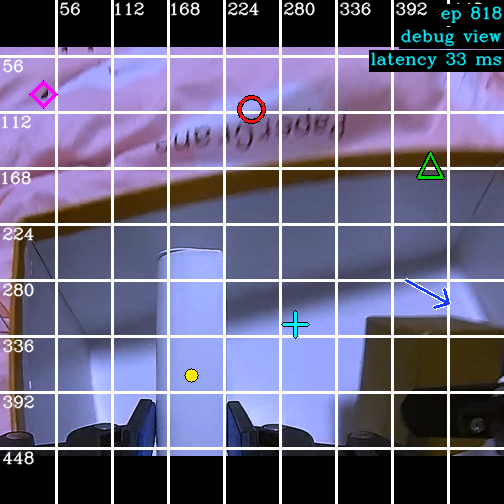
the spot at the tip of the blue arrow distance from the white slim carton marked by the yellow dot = 0.224 m
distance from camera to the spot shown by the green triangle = 0.216 m
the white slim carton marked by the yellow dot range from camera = 0.139 m
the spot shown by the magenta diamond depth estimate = 0.432 m
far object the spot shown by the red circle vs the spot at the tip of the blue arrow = The spot shown by the red circle
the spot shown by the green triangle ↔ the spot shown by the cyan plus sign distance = 0.134 m
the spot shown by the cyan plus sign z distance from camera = 0.265 m
